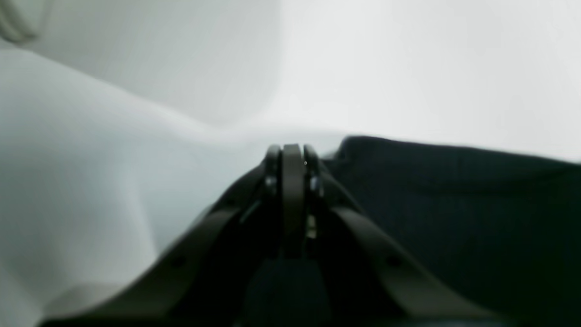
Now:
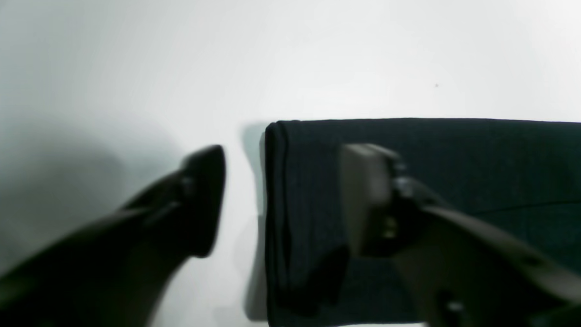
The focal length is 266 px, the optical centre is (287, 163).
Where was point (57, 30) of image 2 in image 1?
out of view
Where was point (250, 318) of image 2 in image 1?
out of view
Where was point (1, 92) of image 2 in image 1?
out of view
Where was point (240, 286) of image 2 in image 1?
out of view
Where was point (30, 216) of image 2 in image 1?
out of view
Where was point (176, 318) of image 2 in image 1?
out of view
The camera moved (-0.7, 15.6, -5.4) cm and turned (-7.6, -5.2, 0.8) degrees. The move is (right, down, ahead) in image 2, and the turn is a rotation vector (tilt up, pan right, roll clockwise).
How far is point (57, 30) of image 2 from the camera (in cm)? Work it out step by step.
Match in image 1: out of view, so can't triangulate
Depth by eye ≈ 23.0 cm
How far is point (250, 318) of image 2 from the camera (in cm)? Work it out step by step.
Match in image 1: out of view, so can't triangulate
Depth by eye ≈ 20.7 cm
